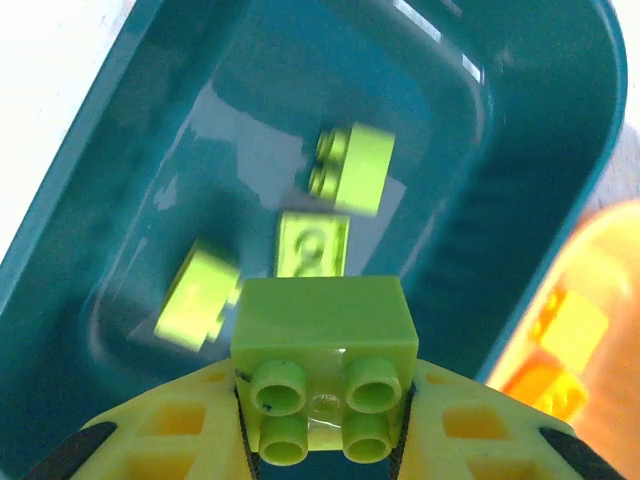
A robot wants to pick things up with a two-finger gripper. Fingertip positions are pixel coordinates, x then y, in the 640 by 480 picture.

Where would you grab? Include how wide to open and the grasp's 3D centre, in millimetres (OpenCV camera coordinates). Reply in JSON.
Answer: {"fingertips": [[292, 158], [387, 181]], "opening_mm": 47, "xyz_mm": [10, -32, 178]}

